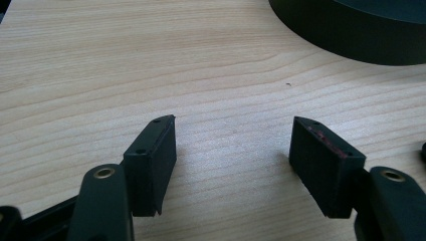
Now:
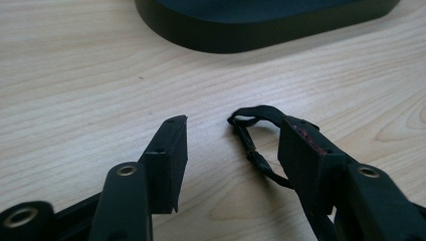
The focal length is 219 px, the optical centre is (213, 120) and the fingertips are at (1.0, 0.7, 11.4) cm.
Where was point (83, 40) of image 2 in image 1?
[219, 36]
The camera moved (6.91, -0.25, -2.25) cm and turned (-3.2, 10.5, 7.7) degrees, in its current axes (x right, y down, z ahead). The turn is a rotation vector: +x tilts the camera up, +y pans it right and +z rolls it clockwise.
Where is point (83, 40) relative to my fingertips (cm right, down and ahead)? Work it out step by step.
Same point in image 1: (219, 36)
Lens distortion: small
With the camera's turn undone = (219, 36) rotated by (3.2, -10.5, -7.7) degrees = (166, 23)
Parallax in x = 166 − 83 = 83 px
Pixels from centre = 166 − 213 = -47 px
Depth = (focal length × move right − pixels from centre × move ahead) ÷ parallax = (219 × 6.91 − (-47) × (-2.25)) ÷ 83 = (1513.29 − 105.75) ÷ 83 = 1407.54 ÷ 83 = 17.0 cm
Right of the camera = (x − centre x) × depth ÷ focal length = (83 − 213) × 17.0 ÷ 219 = -10.1 cm
Down from the camera = (y − centre y) × depth ÷ focal length = (40 − 120) × 17.0 ÷ 219 = -6.2 cm
Offset = (right, down, depth) − fingertips = (-10.1, -6.2, 17.0) − (1.0, 0.7, 11.4) = (-11.1, -6.9, 5.6) cm
Between the fingers? no
